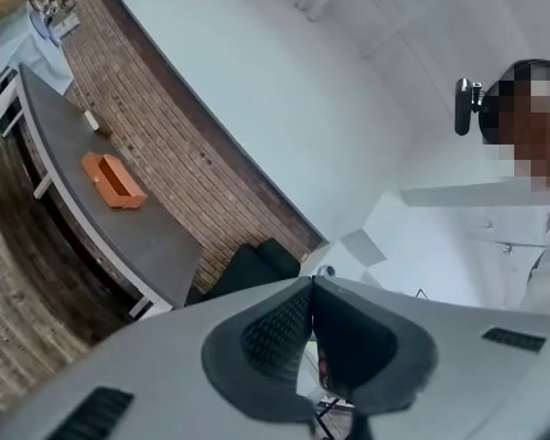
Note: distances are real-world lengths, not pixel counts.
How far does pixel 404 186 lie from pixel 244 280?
1369mm

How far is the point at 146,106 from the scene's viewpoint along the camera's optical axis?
109.7 centimetres

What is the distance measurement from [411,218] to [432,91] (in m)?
1.249

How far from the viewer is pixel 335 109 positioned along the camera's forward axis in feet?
4.378

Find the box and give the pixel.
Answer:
[111,180]

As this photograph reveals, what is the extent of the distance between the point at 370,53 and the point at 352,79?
0.390 m

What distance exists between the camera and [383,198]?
50.82 inches

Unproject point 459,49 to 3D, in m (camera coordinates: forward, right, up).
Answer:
(0.716, 1.423, 1.298)

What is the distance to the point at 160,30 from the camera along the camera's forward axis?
2.985 feet

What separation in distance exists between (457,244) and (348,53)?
105.58 inches

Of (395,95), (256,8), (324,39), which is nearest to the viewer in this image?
(256,8)

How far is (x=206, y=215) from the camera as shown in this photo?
1306mm

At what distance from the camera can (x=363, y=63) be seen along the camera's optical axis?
136.6cm

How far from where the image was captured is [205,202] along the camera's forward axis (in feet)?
4.248

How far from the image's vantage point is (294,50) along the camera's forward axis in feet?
3.890

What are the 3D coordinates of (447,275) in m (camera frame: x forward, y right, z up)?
(1.859, 2.088, -0.796)

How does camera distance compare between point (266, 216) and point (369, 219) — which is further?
point (266, 216)

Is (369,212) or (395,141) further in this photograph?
(395,141)
